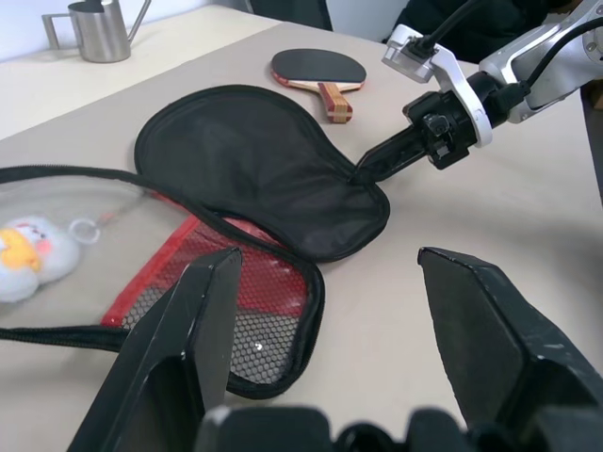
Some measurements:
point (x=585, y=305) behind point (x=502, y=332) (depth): 0.223 meters
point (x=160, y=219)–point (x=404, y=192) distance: 0.233 meters
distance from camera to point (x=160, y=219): 0.317 meters
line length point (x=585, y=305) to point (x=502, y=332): 0.296 meters
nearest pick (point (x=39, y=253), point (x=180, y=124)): point (x=39, y=253)
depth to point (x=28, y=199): 0.317 meters
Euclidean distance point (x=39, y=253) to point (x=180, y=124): 0.225 meters
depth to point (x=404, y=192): 0.373 meters
